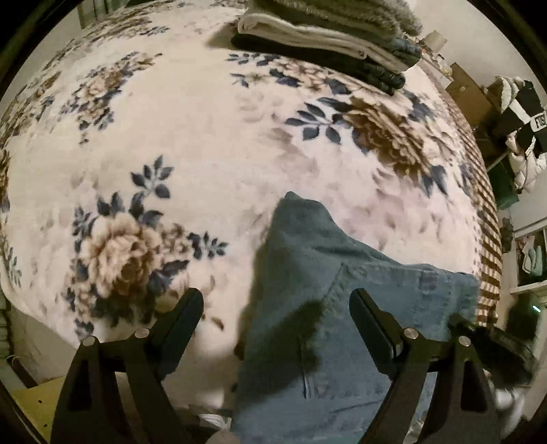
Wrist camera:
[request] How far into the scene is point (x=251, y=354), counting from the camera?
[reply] 16.2 centimeters.
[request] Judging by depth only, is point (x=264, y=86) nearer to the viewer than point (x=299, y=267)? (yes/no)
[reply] No.
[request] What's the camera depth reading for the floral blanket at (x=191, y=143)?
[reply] 20.0 centimeters.
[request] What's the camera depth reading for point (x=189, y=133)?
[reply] 20.1 centimeters.
